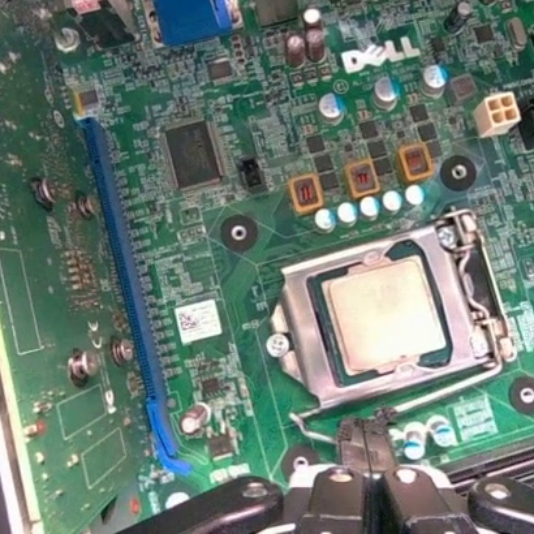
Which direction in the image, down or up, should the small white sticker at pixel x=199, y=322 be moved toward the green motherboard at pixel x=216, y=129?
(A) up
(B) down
A
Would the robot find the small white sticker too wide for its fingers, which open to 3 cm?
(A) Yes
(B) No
B
